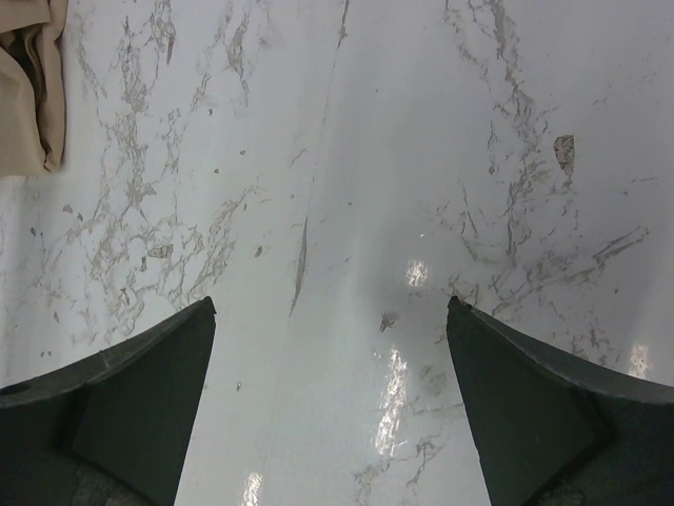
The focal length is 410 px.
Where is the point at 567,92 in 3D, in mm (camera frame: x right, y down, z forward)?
(88, -61, 155)

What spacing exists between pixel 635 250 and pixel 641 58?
6.7cm

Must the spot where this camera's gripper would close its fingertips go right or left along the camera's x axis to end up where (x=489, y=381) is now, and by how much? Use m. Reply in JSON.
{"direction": "right", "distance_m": 0.044}

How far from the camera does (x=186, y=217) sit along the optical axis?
26.2 centimetres

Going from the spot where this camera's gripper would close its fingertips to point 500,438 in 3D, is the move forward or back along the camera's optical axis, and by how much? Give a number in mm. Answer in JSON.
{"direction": "back", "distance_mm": 45}

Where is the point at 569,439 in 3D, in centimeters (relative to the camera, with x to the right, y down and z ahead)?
(4.2, 3.3, 7.3)

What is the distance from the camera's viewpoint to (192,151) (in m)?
0.26

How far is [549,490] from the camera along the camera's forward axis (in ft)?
0.26

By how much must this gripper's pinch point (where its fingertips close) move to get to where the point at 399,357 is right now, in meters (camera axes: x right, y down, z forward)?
(0.031, 0.027, 0.039)

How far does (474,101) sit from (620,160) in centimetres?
5.9

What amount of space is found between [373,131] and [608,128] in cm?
9.5

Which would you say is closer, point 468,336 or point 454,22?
point 468,336

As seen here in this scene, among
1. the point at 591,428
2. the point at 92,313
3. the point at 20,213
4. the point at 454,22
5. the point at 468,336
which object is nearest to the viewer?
the point at 591,428

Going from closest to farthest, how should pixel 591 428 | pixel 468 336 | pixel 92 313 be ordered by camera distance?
1. pixel 591 428
2. pixel 468 336
3. pixel 92 313

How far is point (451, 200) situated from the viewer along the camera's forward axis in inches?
6.94

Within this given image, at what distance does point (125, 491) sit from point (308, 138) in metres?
0.17

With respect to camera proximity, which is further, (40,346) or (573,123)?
(40,346)

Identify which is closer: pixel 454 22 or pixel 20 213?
pixel 454 22

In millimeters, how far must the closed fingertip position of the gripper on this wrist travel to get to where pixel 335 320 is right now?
57

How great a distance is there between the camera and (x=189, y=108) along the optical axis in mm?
263

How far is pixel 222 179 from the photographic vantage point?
24.7 centimetres

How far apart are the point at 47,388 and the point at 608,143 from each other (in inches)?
7.09

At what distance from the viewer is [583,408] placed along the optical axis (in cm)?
6.9

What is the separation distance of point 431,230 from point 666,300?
3.40 inches

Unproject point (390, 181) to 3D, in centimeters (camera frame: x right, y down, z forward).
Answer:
(2.6, -3.3, 19.1)

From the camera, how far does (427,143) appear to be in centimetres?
18.2

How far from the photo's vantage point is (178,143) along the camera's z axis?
0.27 meters
